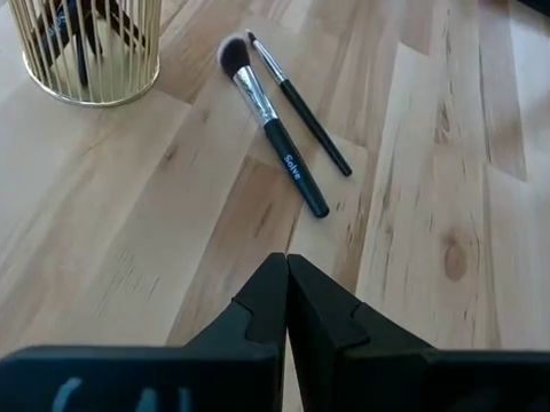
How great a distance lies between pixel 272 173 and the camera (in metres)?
0.233

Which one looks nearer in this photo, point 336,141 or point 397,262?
point 397,262

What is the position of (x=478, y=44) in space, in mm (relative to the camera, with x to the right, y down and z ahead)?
(209, -167, 390)

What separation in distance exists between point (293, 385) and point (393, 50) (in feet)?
0.958

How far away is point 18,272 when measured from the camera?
6.36 inches

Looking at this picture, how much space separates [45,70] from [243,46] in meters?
0.125

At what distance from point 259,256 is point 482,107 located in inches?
10.40

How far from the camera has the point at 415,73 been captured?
0.331 m

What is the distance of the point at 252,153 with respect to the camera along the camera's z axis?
23.4 cm

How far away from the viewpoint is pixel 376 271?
224 millimetres

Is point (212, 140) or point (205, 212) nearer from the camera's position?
point (205, 212)

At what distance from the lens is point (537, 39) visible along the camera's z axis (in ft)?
1.433

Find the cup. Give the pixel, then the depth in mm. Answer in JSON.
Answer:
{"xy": [83, 52], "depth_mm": 187}

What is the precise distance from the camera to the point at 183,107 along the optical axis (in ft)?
0.770

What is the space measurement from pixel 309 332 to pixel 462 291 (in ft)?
0.645

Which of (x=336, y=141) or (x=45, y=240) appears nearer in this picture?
(x=45, y=240)

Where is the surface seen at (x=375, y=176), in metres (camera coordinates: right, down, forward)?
(0.069, -0.020, 0.259)

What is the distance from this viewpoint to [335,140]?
264 millimetres
